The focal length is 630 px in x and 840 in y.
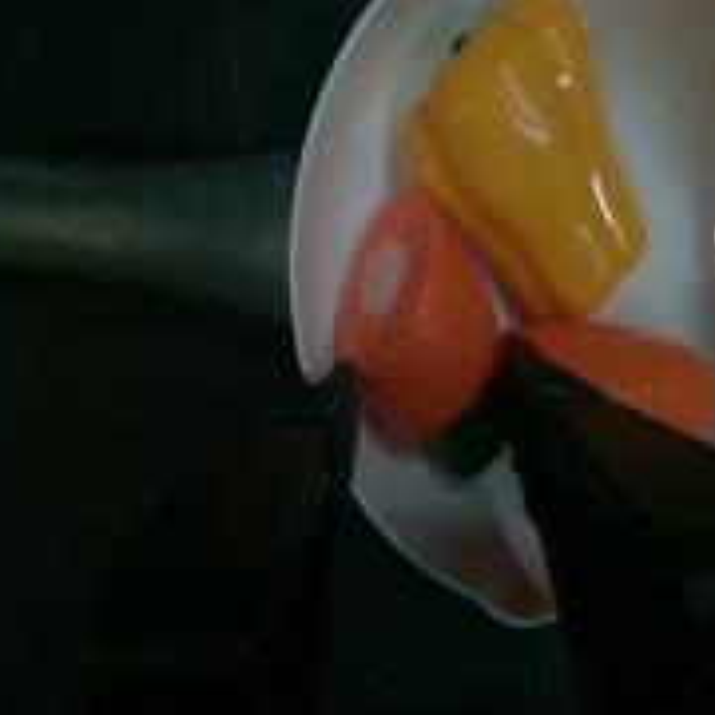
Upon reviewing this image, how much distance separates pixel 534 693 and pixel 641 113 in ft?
0.411

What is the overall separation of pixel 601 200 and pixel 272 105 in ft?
0.286

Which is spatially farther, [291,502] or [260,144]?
[260,144]

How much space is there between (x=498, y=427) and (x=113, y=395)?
107mm

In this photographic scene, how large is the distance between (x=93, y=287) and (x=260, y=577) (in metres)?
0.123

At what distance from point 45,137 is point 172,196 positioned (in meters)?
0.039

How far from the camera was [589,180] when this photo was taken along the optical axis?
0.136m

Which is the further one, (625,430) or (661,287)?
(661,287)

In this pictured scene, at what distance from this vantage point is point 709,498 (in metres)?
0.079

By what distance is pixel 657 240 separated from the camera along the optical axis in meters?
0.152

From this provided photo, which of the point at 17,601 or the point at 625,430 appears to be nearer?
the point at 625,430

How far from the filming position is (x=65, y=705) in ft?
0.624

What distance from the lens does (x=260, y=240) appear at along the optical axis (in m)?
0.164

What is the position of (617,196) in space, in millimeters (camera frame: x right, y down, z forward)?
(60, -28, 138)

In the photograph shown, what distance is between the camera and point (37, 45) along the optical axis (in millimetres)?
169

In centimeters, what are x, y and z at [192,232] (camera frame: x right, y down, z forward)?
(-4.3, -2.5, 16.5)

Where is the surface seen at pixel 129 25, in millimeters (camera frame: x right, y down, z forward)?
(-61, -67, 167)

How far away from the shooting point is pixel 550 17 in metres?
0.131

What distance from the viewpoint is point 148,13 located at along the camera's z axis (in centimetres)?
16.7

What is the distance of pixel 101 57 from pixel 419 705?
0.533 feet

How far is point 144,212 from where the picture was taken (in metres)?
0.165
